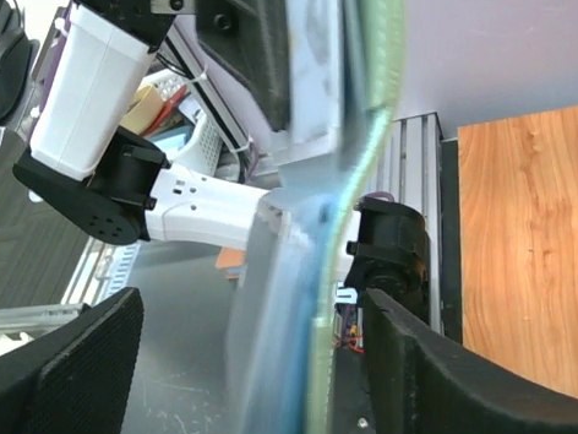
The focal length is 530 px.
<question>What's nearer the camera in this picture, the surface at (443, 156) or the surface at (546, 272)?</question>
<answer>The surface at (546, 272).</answer>
<question>Nearer to camera: the surface at (450, 418), or the surface at (355, 380)?</question>
<answer>The surface at (450, 418).</answer>
<question>Is the surface at (118, 419) nearer than 70 millimeters to the camera or not? (Y/N)</question>
<answer>N.</answer>
<question>Looking at this photo, is the surface at (214, 52) or the surface at (545, 297) farther from where the picture was taken?</question>
<answer>The surface at (545, 297).</answer>
